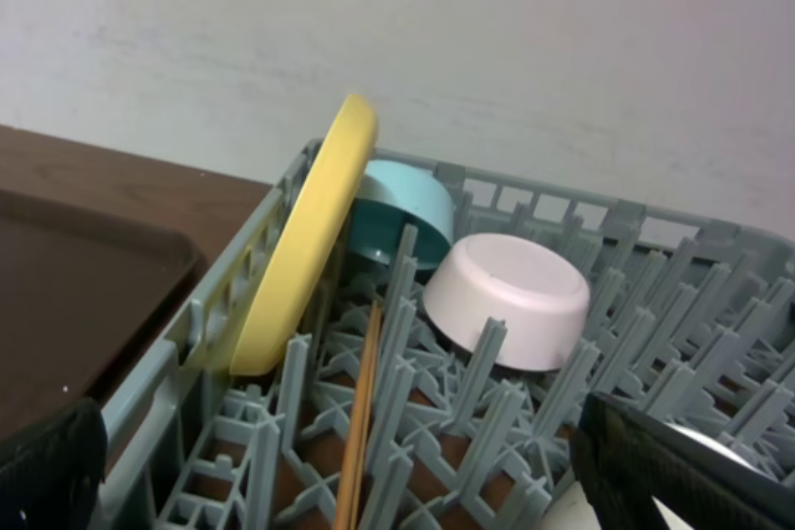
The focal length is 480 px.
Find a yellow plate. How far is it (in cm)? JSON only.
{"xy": [330, 186], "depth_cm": 23.1}
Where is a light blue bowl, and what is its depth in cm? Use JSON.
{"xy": [402, 198], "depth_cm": 35.4}
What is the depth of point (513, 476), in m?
0.28
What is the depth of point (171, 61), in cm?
58.5
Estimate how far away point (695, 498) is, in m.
0.06
